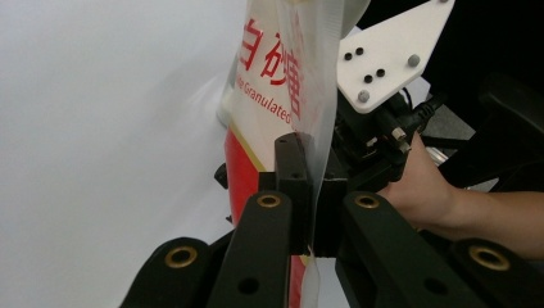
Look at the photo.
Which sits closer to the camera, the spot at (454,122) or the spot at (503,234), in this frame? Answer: That's the spot at (503,234).
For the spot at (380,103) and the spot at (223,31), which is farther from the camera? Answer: Probably the spot at (223,31).
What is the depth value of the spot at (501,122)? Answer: About 409 millimeters from the camera.
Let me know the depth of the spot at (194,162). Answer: Depth: 293 millimeters.
